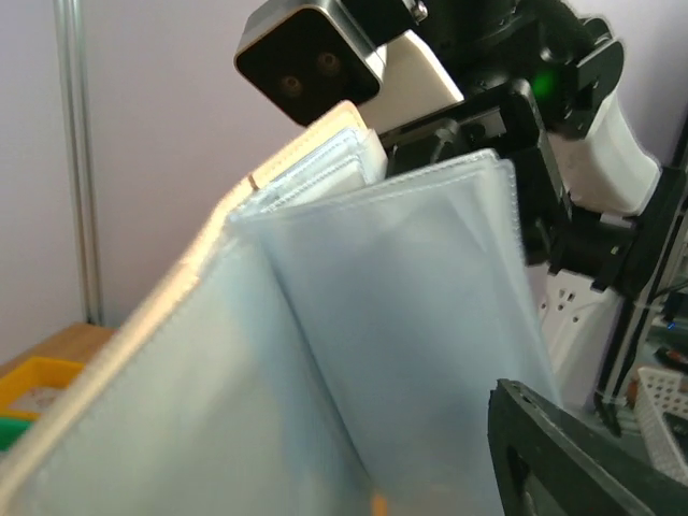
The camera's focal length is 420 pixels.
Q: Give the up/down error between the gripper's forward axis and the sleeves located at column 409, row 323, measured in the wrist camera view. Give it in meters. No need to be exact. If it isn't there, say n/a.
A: up 0.01 meters
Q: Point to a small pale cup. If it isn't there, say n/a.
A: n/a
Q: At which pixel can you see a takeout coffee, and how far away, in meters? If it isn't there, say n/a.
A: n/a
